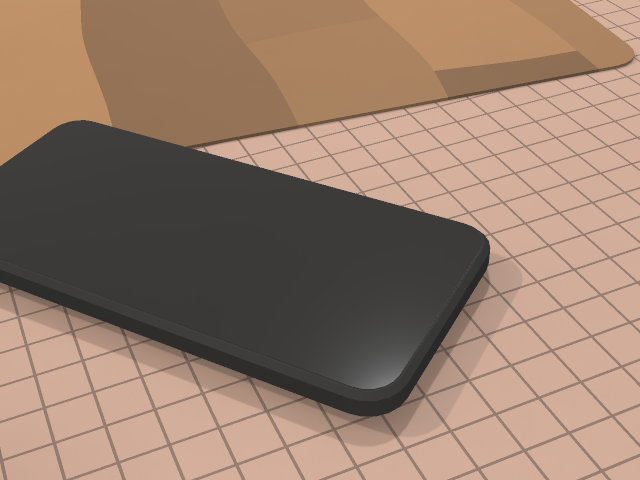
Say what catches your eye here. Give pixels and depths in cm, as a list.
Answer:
- phone (237, 262): 24.6 cm

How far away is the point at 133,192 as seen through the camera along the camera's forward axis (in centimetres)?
27.3

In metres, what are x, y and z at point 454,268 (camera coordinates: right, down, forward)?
(0.034, 0.007, 0.242)

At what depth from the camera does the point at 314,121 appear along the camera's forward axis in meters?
0.318

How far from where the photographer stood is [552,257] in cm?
25.9

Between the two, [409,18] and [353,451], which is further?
[409,18]

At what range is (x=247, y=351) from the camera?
0.220 metres

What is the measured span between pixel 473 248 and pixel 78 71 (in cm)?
17.9

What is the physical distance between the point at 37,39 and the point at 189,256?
170 millimetres

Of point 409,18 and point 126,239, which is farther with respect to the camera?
point 409,18

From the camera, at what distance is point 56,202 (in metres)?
0.271

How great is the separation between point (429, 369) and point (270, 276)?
47 mm

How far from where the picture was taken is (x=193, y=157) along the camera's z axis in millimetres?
287

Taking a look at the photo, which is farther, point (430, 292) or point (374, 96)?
point (374, 96)

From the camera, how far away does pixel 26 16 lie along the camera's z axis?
1.291 ft

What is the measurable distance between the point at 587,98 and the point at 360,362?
0.158 meters

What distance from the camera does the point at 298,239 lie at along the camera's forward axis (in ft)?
0.831

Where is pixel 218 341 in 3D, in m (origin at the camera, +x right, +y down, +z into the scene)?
(-0.024, 0.024, 0.223)
